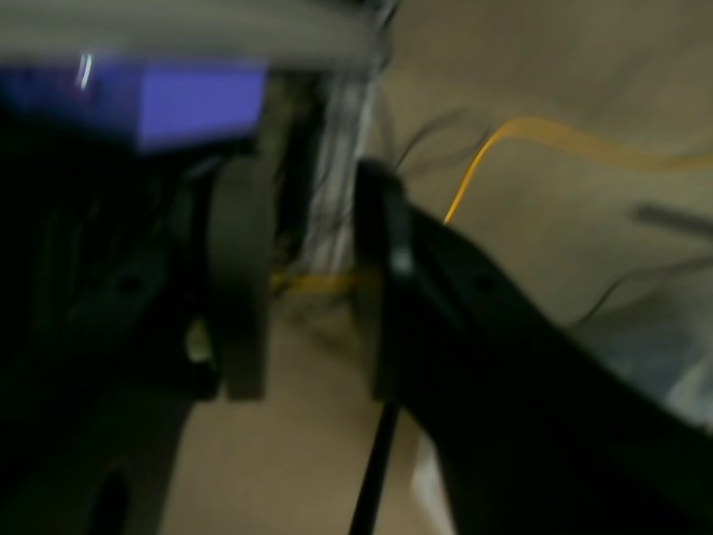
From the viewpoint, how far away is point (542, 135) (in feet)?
1.525

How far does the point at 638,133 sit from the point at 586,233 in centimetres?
8.7

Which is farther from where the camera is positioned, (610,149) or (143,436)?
(610,149)

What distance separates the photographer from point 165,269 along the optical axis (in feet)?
0.274

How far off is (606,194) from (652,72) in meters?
0.097

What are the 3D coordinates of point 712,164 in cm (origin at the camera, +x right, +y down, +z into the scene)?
(26.8, -7.9, 45.1)

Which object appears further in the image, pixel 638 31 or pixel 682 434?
pixel 638 31

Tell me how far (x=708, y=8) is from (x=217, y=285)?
0.460 meters

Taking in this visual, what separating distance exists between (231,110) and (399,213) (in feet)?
0.792

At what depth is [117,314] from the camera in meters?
0.075

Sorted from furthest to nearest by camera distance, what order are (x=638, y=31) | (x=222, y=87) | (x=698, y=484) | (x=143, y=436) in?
(x=638, y=31) → (x=222, y=87) → (x=143, y=436) → (x=698, y=484)

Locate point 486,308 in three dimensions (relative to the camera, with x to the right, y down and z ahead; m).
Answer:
(0.017, 0.005, 0.078)

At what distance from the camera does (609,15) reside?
0.423 metres

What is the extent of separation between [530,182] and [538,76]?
3.34 inches

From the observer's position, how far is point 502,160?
0.478 meters

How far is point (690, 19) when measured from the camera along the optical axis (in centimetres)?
41.5

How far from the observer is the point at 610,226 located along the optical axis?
1.582 feet

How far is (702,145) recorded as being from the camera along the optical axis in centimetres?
44.7

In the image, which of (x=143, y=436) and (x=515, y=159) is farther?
(x=515, y=159)

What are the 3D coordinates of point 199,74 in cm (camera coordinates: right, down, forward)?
(-7.9, -9.6, 27.3)

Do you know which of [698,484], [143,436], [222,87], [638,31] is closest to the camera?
[698,484]

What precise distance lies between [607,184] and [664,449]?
1.494 feet

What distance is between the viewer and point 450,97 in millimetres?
465
